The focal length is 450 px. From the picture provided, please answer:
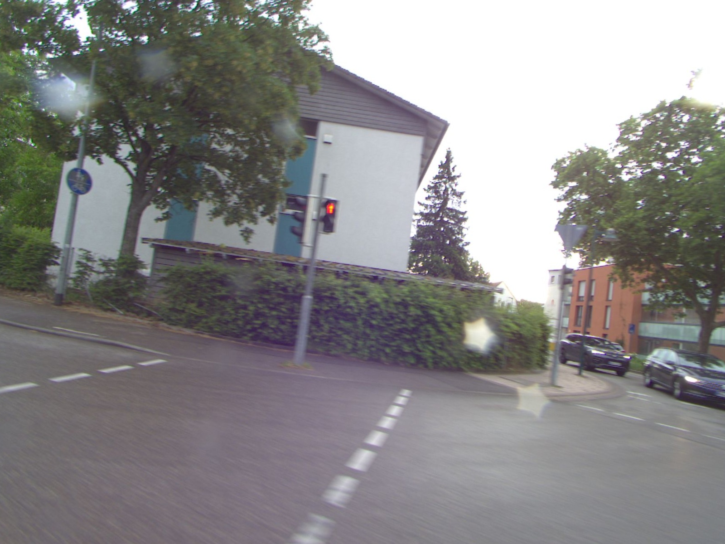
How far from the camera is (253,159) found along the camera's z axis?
10.7m

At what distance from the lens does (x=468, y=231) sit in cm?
4064

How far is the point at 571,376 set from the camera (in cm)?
1502

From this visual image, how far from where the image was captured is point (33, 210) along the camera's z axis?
2772 cm

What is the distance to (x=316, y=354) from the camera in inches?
385

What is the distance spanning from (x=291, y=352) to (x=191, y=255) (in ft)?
15.5

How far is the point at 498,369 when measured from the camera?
40.0ft

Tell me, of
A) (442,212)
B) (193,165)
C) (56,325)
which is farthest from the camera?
(442,212)

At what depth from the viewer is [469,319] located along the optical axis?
11.3 metres

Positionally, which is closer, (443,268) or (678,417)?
(678,417)

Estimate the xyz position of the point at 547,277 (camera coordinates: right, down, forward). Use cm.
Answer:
(3159, 85, 7529)

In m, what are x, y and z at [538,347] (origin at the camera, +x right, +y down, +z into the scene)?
(5.77, 2.39, 14.33)

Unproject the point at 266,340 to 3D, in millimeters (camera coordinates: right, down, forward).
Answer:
(-2126, 1471, 9991)

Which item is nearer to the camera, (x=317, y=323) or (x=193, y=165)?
(x=317, y=323)

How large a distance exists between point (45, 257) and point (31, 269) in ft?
1.56

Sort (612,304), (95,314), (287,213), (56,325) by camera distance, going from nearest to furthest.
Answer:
(56,325) < (95,314) < (287,213) < (612,304)

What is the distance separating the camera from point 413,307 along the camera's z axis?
418 inches

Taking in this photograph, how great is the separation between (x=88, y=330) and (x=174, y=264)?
4.42m

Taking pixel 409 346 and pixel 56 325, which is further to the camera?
pixel 409 346

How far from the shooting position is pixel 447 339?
1101cm

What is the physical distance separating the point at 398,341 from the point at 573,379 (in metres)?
7.12

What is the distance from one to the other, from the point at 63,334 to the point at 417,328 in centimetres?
702

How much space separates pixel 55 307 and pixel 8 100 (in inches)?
183
